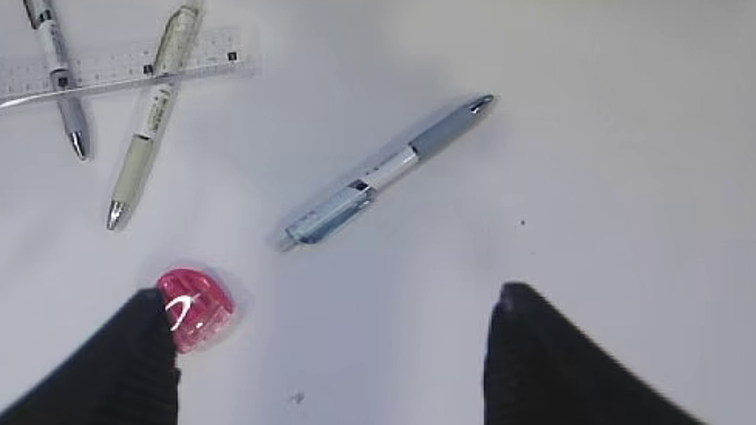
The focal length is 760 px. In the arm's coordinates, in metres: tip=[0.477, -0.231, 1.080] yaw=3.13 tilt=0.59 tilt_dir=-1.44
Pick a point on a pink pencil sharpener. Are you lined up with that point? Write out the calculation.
Pink pencil sharpener: at (194, 308)
Going straight down, the gripper lands at: (366, 280)
Offset right in the picture ≈ -0.091 m
Offset up in the picture ≈ -0.014 m
Picture right, in the arm's axes = (cos(yaw), sin(yaw)) = (cos(3.13), sin(3.13)) = (-1.000, 0.012)
Picture up, in the arm's axes = (-sin(yaw), cos(yaw)) = (-0.012, -1.000)
Move = offset right · picture right + offset up · picture up = -0.091 · (-1.000, 0.012) + (-0.014) · (-0.012, -1.000) = (0.091, 0.013) m
New position = tip + move = (0.477, -0.231) + (0.091, 0.013) = (0.568, -0.218) m
Length of the move = √(0.091² + 0.013²) = 0.092 m
Lined up (within 0.02 m)? 0.092 ≥ 0.02, so no
